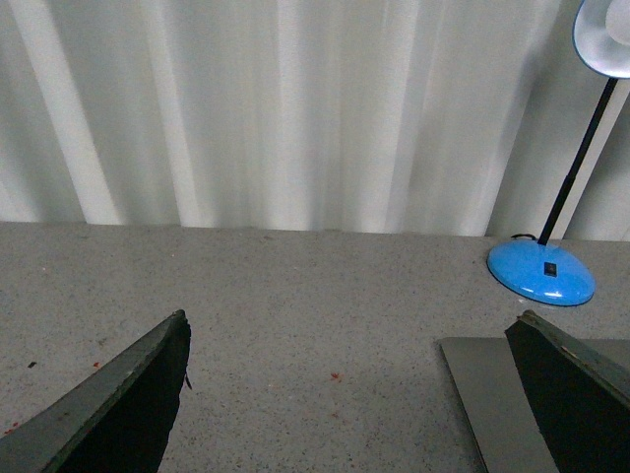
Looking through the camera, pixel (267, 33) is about 18.7 inches away.
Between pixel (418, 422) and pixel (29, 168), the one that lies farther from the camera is pixel (29, 168).
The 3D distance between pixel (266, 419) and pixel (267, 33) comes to 16.9 inches.
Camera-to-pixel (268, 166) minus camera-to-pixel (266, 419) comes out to 9.0 inches.
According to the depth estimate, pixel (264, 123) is 21.3 inches from the camera.
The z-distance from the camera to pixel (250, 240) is 23.5 inches.
